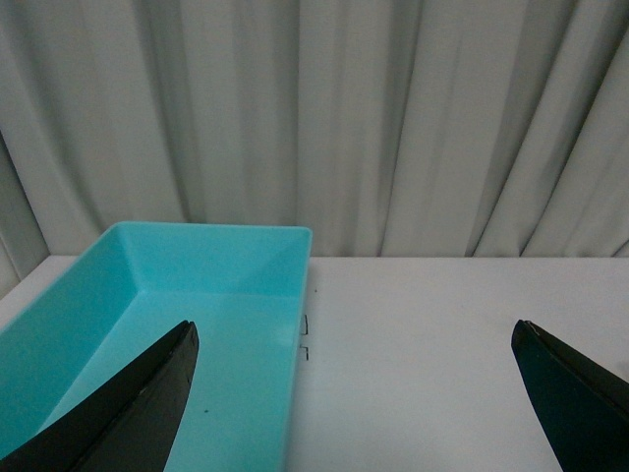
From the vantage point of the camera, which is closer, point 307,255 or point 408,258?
point 307,255

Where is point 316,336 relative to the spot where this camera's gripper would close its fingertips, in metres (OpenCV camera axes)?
(-0.006, 0.090, 0.357)

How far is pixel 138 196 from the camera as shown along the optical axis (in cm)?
52.7

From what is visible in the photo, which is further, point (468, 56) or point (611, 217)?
point (611, 217)

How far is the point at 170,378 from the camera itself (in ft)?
0.275

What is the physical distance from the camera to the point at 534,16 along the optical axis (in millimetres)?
424

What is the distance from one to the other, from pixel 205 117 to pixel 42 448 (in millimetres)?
457

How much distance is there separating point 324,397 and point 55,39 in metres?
0.490

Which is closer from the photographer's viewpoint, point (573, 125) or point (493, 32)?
point (493, 32)

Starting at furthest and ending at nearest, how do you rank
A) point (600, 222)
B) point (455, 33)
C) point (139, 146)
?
point (600, 222)
point (139, 146)
point (455, 33)

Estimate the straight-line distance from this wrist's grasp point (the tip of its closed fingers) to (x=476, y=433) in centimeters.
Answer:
33.1

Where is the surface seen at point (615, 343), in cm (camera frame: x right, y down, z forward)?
(35.6, 12.0, 45.9)

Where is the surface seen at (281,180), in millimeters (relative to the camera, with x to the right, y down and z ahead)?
(-44, -83, 533)

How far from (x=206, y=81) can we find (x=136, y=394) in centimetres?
43.8

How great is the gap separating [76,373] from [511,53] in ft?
1.870

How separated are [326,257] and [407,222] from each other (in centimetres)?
13.2

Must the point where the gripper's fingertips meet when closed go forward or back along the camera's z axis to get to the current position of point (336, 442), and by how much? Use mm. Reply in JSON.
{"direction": "forward", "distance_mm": 247}

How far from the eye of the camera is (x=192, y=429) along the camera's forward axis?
0.352m

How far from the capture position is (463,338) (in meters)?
0.462

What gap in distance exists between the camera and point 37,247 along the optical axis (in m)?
0.571

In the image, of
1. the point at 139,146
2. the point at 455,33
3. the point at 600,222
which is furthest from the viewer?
the point at 600,222

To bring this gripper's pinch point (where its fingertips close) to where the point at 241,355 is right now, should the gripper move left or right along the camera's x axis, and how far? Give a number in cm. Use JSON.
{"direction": "left", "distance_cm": 8.9}

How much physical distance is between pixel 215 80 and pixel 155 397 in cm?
43.2

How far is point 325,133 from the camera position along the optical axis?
488 millimetres

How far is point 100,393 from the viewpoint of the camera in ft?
0.236

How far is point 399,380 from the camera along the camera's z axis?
408 millimetres

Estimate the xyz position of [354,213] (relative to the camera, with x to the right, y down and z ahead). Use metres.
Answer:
(0.057, -0.040, 0.564)
